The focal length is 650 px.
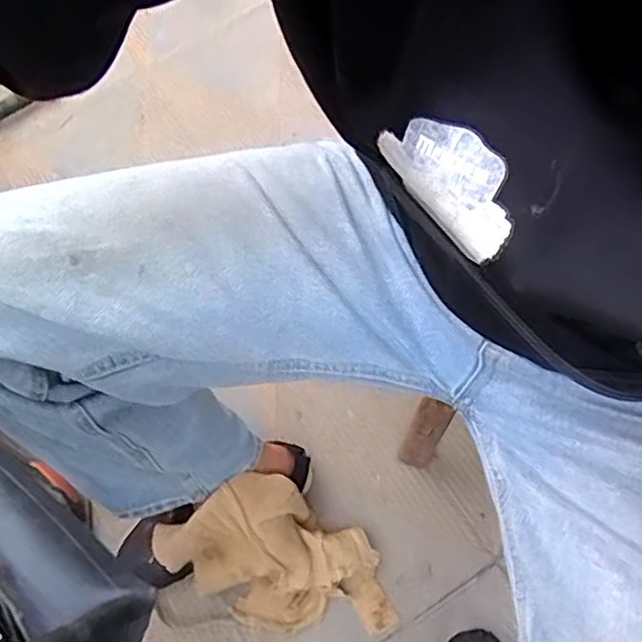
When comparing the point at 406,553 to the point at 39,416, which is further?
the point at 406,553

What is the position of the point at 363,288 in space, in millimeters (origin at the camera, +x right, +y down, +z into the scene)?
(30, -23, 455)

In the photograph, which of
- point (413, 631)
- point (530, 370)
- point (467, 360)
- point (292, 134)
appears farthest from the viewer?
point (292, 134)

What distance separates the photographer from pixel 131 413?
1.703 feet

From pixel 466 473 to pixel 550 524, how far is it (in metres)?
0.403

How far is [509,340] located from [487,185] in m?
0.189

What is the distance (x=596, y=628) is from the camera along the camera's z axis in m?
0.328

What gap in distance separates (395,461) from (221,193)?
463mm

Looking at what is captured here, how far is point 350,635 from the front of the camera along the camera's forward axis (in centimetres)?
70.9

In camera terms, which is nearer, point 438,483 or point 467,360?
point 467,360

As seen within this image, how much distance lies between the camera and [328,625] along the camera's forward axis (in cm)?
71.5

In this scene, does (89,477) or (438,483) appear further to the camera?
(438,483)

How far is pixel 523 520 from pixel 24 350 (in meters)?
0.330

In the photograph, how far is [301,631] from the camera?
71.5 centimetres

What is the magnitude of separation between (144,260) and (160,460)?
23.8 centimetres

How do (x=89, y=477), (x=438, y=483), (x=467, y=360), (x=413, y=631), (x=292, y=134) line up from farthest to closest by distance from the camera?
(x=292, y=134), (x=438, y=483), (x=413, y=631), (x=89, y=477), (x=467, y=360)

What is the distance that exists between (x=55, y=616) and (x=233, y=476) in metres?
0.434

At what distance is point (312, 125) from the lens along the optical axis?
1042 millimetres

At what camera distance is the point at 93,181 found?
437 mm

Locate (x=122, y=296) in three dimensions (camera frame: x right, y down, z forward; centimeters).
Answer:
(-12.9, -1.6, 42.3)

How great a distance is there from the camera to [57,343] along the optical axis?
420 mm

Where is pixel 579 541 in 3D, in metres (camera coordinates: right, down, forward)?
(0.145, 0.124, 0.359)

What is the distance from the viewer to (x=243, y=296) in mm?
440
